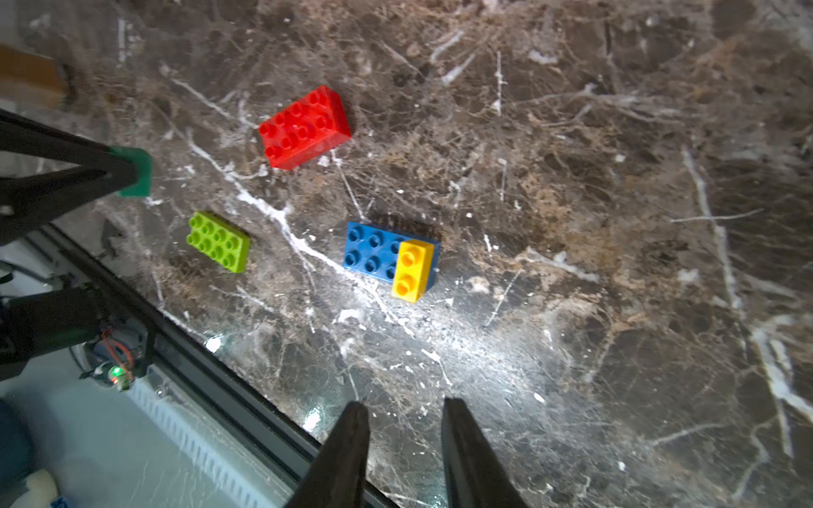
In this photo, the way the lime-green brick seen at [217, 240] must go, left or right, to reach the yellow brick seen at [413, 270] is right.
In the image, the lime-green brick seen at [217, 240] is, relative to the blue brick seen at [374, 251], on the left.
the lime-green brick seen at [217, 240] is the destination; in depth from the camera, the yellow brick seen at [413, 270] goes farther
